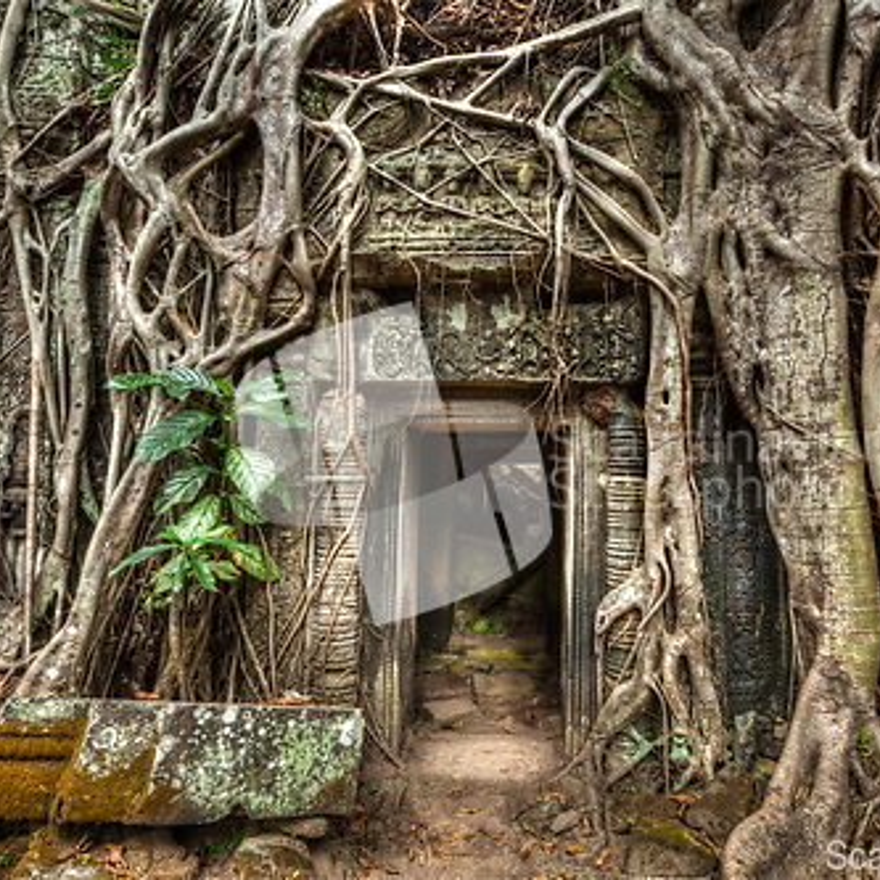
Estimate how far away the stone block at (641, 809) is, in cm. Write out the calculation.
Opposite edges: (605, 813), (677, 813)
True span ~ 29.0 cm
Apparent span = 677 - 605 = 72 px
Focal length ~ 580 px
Distance = focal length * true span / apparent span = 580 * 29.0 / 72 = 233.6 cm
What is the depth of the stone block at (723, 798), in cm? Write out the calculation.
Opposite edges: (750, 773), (700, 831)
True span ~ 31.1 cm
Apparent span = sqrt((750 - 700)**2 + (831 - 773)**2) = 77 px
Distance = focal length * true span / apparent span = 580 * 31.1 / 77 = 234.3 cm
